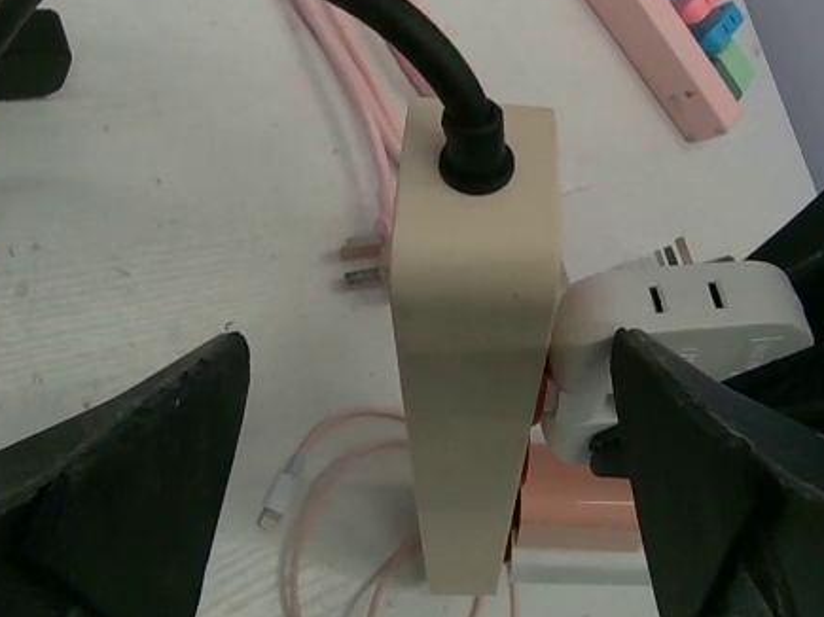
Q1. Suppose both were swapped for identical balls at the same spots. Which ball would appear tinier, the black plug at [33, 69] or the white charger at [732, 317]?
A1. the black plug

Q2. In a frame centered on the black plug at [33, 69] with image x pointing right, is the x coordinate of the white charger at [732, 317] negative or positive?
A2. positive

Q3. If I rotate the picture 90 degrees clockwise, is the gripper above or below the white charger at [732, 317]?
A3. above

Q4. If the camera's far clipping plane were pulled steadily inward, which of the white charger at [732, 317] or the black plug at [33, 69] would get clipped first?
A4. the black plug

